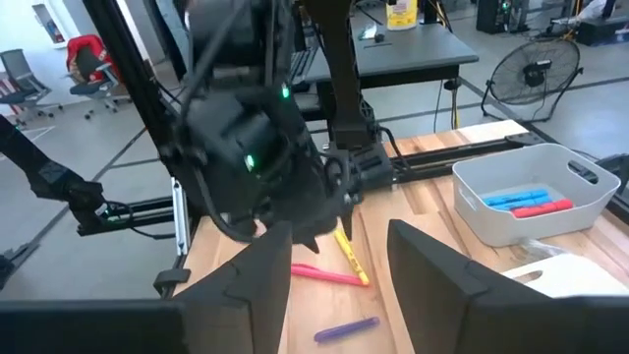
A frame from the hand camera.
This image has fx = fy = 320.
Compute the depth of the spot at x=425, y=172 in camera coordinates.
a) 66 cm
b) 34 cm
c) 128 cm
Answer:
a
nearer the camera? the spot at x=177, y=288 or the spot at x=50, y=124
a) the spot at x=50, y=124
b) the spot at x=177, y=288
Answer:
b
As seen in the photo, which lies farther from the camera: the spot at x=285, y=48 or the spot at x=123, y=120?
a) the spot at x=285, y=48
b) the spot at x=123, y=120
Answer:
b
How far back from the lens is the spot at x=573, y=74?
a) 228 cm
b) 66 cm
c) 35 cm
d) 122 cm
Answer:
a
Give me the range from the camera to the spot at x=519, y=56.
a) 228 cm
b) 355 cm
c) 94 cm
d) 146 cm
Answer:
a
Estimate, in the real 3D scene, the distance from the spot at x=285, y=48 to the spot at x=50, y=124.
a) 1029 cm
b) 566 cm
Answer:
b
